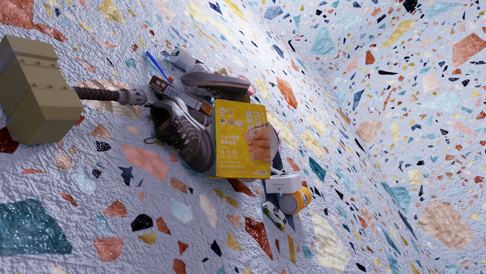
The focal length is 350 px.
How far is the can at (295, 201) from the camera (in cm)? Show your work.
Endpoints: (279, 207), (311, 194)
True size: about 12.1 cm
Size in pixels = sqrt((311 - 279)^2 + (207 - 194)^2) = 35 px
Depth = focal length * true size / size in pixels = 350 * 12.1 / 35 = 121.0 cm
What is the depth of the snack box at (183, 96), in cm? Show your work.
Endpoints: (150, 80), (211, 113)
True size: about 21.6 cm
Size in pixels = sqrt((211 - 150)^2 + (113 - 80)^2) = 69 px
Depth = focal length * true size / size in pixels = 350 * 21.6 / 69 = 109.6 cm
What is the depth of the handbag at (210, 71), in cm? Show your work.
Endpoints: (185, 72), (227, 72)
True size: about 14.8 cm
Size in pixels = 227 - 185 = 42 px
Depth = focal length * true size / size in pixels = 350 * 14.8 / 42 = 123.3 cm
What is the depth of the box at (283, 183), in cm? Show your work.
Endpoints: (265, 184), (301, 183)
True size: about 12.5 cm
Size in pixels = sqrt((301 - 265)^2 + (184 - 183)^2) = 36 px
Depth = focal length * true size / size in pixels = 350 * 12.5 / 36 = 121.5 cm
